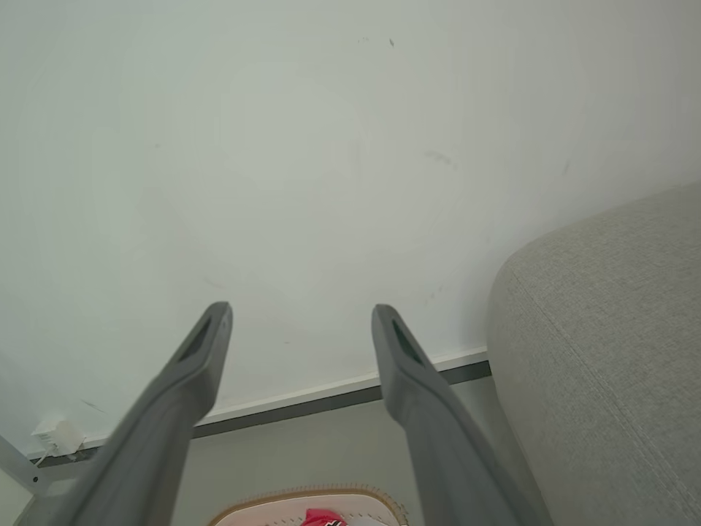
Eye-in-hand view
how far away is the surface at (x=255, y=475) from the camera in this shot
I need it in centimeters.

68.0

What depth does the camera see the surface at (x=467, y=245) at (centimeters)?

61.2

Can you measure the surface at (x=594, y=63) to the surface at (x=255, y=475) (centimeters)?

87.9

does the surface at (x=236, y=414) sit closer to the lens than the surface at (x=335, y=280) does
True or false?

false

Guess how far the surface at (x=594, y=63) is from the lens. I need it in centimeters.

50.0

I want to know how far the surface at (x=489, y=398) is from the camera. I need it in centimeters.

68.2

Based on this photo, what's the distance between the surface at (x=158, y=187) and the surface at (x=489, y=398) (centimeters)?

70.1

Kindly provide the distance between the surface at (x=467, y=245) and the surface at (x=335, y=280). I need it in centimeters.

22.6

